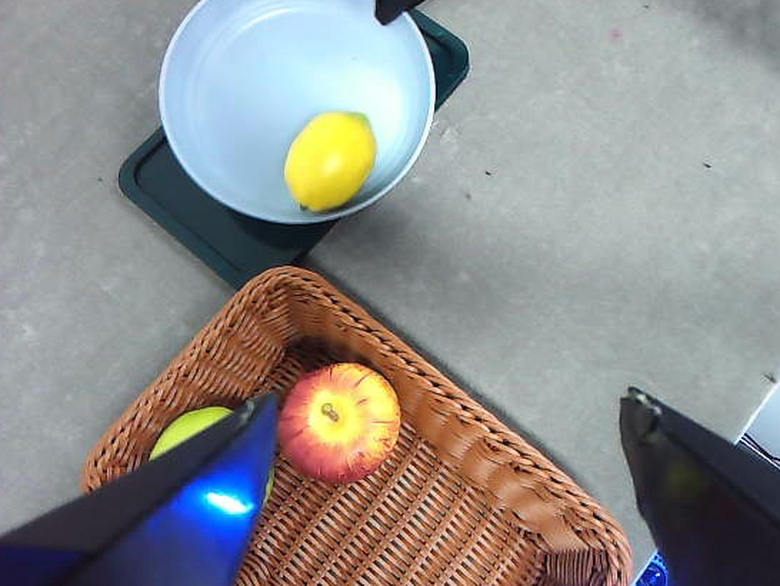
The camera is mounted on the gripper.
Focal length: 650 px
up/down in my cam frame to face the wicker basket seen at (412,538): Down
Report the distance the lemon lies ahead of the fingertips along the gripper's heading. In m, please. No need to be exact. 0.34 metres
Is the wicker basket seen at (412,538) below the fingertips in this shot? Yes
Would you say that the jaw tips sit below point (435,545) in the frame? No
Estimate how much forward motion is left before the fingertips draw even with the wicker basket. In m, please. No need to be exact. 0.23 metres
